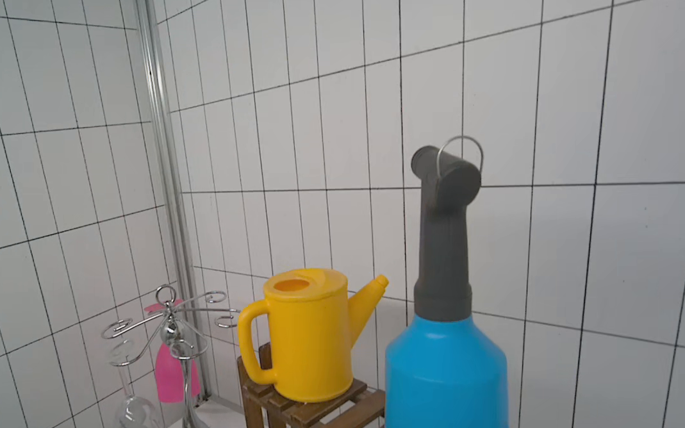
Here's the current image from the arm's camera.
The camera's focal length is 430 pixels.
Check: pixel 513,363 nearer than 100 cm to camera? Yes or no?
Yes.
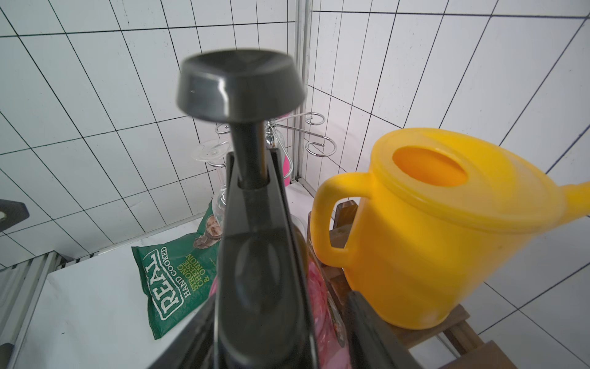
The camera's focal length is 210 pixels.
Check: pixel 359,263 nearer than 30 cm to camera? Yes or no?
Yes.
